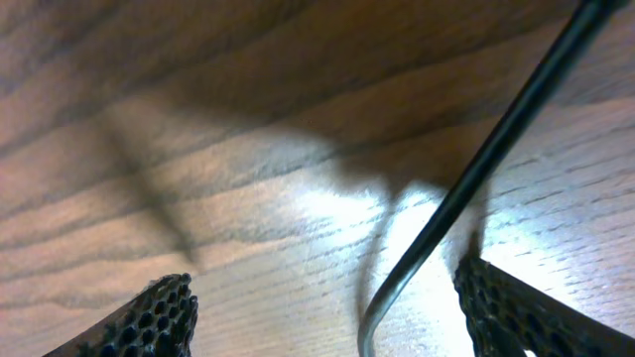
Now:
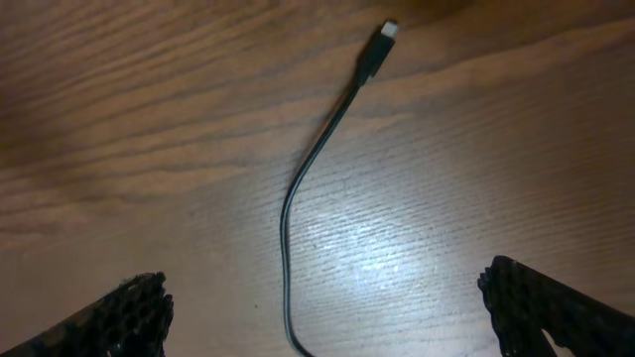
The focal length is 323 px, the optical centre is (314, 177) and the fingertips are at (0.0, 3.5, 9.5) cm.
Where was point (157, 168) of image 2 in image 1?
[93, 257]
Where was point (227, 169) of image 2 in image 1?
[231, 246]
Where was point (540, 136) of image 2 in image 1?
out of view
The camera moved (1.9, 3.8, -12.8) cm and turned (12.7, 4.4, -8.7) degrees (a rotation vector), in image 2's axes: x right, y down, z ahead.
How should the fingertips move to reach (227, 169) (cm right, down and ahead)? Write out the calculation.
Match in image 1: (231, 246)
Lens distortion: small
With the camera's turn undone = (231, 246) rotated by (-12.7, -4.4, 8.7) degrees = (180, 311)
Parallax in y = 311 - 169 = 142 px
Pixels from centre = 311 - 177 = 134 px
Depth = (focal length * move down - pixels from centre * move ahead) / parallax = (323 * 3.8 - 134 * (-12.8)) / 142 = (1227.4 - (-1715.2)) / 142 = 2942.6 / 142 = 20.7 cm
Right of the camera = (x - centre x) * depth / focal length = (227 - 314) * 20.7 / 323 = -5.6 cm
Down from the camera = (y - centre y) * depth / focal length = (169 - 177) * 20.7 / 323 = -0.5 cm
From the fingertips = (right, down, depth) - fingertips = (-5.6, -0.5, 20.7) - (0.0, 3.5, 9.5) = (-5.6, -4.0, 11.2) cm
Between the fingers? no
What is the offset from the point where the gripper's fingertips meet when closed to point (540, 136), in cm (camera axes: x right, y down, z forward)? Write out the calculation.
Match in image 1: out of view, so can't triangulate
Depth by eye ≈ 18.7 cm
Right of the camera = (x - centre x) * depth / focal length = (540 - 314) * 18.7 / 323 = 13.1 cm
Down from the camera = (y - centre y) * depth / focal length = (136 - 177) * 18.7 / 323 = -2.4 cm
From the fingertips = (right, down, depth) - fingertips = (13.1, -2.4, 18.7) - (0.0, 3.5, 9.5) = (13.1, -5.9, 9.2) cm
Between the fingers? no
